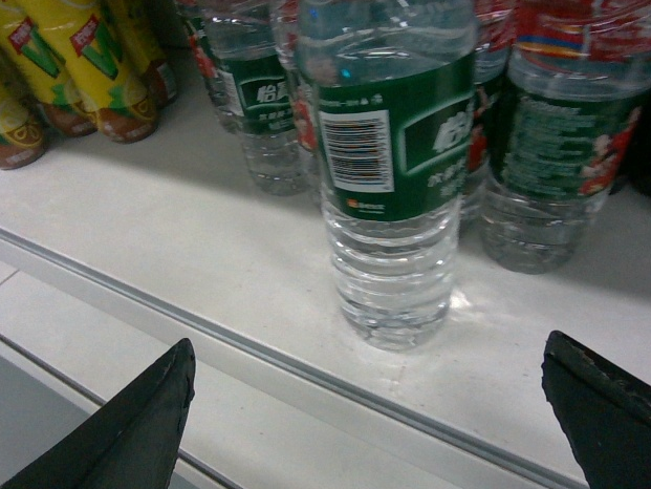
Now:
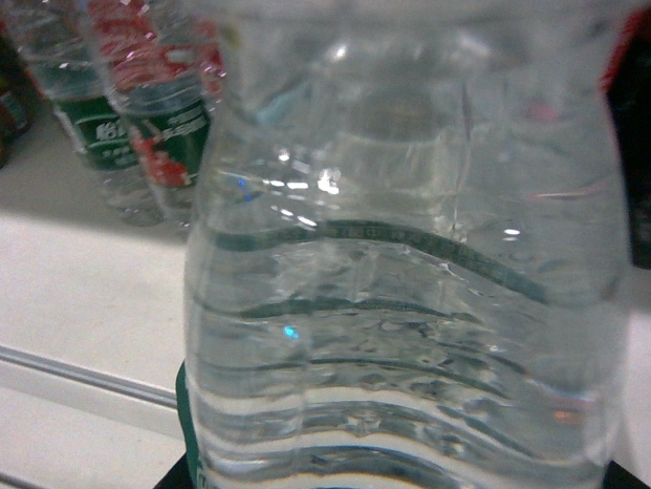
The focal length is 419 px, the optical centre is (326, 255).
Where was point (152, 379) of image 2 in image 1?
[289, 347]
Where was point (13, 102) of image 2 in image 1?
[167, 73]
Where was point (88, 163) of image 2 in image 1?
[243, 126]
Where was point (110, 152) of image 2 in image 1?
[266, 116]
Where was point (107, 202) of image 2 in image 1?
[251, 168]
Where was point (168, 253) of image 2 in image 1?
[303, 224]
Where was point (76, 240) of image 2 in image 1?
[217, 204]
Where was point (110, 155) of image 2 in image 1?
[265, 119]
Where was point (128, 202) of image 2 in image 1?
[270, 168]
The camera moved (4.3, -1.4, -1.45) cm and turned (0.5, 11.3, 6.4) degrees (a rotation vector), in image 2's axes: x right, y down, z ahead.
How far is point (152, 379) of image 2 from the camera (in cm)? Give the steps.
Match in image 1: (289, 347)
Lens distortion: small
With the camera's turn undone = (289, 347) rotated by (-0.5, -11.3, -6.4) degrees = (214, 363)
Shift in x = 214 - 152 = 62 px
Pixels from centre = 214 - 326 = -112 px
Depth = (focal length × move right - pixels from centre × move ahead) / shift = (419 × 4.3 - (-112) × (-1.45)) / 62 = (1801.7 - 162.4) / 62 = 1639.3 / 62 = 26.4 cm
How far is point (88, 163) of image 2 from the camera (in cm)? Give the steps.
Match in image 1: (243, 126)
Lens distortion: small
With the camera's turn undone = (243, 126) rotated by (-0.5, -11.3, -6.4) degrees = (138, 137)
Shift in x = 138 - 88 = 50 px
Pixels from centre = 138 - 326 = -188 px
Depth = (focal length × move right - pixels from centre × move ahead) / shift = (419 × 4.3 - (-188) × (-1.45)) / 50 = (1801.7 - 272.6) / 50 = 1529.1 / 50 = 30.6 cm
